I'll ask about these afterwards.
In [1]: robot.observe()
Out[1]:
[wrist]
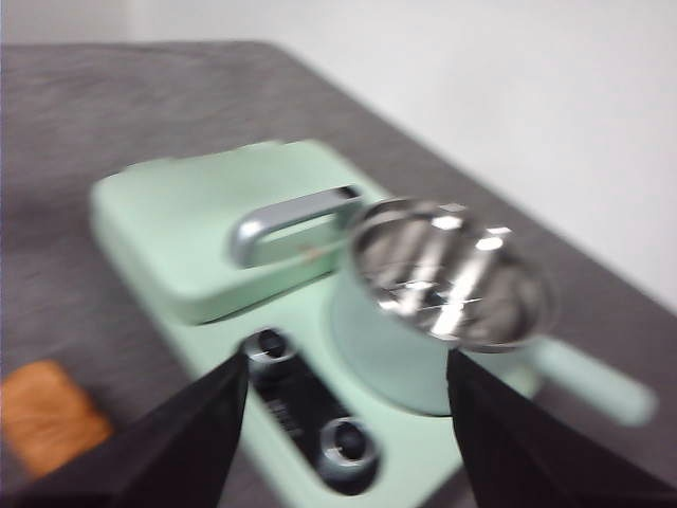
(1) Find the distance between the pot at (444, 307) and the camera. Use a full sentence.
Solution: Along the camera's viewing axis, the pot at (444, 307) is 41.0cm out.
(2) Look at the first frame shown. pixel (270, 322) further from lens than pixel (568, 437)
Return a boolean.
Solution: True
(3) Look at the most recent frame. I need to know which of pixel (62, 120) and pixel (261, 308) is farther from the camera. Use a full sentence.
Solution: Seen from the camera, of pixel (62, 120) and pixel (261, 308) the further one is pixel (62, 120).
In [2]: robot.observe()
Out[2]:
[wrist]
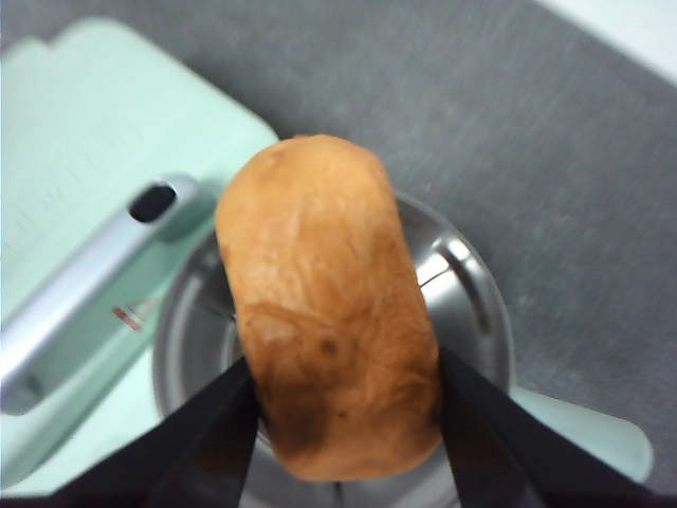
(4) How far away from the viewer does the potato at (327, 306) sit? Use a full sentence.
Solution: The potato at (327, 306) is at a depth of 10.8cm.
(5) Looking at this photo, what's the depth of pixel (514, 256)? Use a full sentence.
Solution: From where the picture was taken, pixel (514, 256) is about 38.3cm away.
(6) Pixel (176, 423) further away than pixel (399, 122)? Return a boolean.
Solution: False
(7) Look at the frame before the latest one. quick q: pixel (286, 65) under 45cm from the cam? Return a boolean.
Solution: False
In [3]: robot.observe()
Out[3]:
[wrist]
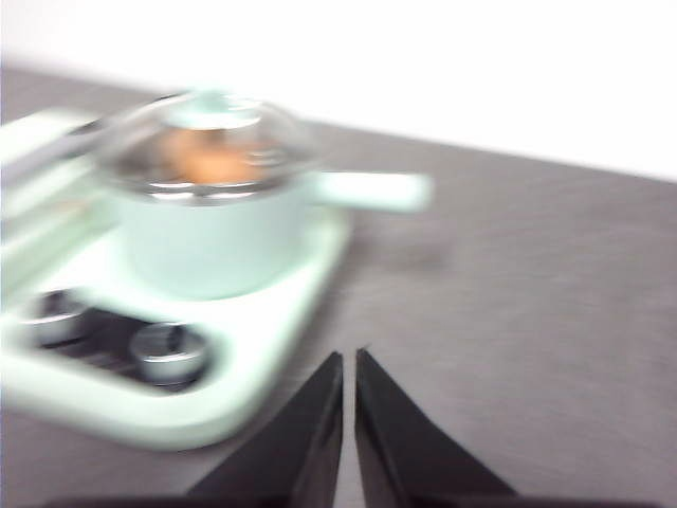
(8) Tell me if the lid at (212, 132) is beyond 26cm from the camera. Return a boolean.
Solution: True
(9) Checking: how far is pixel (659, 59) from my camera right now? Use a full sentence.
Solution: In camera coordinates, pixel (659, 59) has a depth of 59.9cm.
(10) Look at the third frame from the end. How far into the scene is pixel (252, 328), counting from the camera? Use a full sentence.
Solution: The range from the camera to pixel (252, 328) is 36.9cm.
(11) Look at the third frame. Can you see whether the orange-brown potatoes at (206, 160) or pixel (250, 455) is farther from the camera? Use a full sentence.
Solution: Of the orange-brown potatoes at (206, 160) and pixel (250, 455), the more remote from the camera is the orange-brown potatoes at (206, 160).
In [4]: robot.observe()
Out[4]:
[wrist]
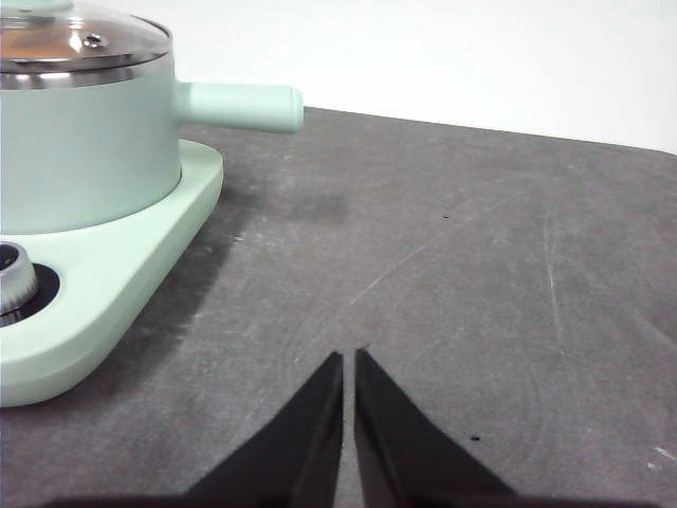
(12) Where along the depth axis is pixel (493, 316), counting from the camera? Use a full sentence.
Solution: The distance from the camera to pixel (493, 316) comes out to 34.0cm.
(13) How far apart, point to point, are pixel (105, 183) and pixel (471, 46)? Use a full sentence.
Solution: The distance separating pixel (105, 183) and pixel (471, 46) is roughly 53.9cm.
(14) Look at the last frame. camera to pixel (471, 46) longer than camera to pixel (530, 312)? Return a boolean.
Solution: True
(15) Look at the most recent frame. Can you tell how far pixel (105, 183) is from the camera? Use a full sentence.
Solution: The picture puts pixel (105, 183) at a depth of 27.5cm.
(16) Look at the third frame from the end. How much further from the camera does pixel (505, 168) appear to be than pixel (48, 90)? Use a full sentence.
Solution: The camera's distance to pixel (505, 168) is greater than its distance to pixel (48, 90) by 11.8cm.
